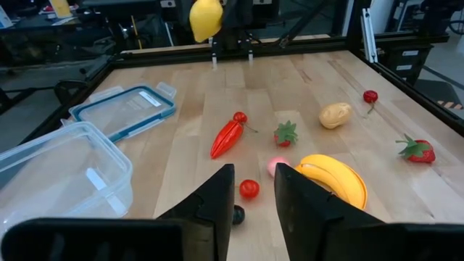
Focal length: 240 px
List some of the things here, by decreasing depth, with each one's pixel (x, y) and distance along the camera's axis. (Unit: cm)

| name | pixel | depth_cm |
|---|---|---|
| clear container lid | [129, 112] | 48.6 |
| red strawberry | [370, 96] | 45.8 |
| red cherry tomato | [240, 117] | 42.2 |
| brown potato | [332, 116] | 39.0 |
| red chili pepper | [233, 130] | 38.1 |
| red strawberry | [285, 135] | 36.4 |
| clear plastic container | [74, 170] | 36.3 |
| red strawberry | [417, 151] | 31.8 |
| red cherry tomato | [248, 188] | 29.3 |
| yellow banana | [344, 182] | 27.6 |

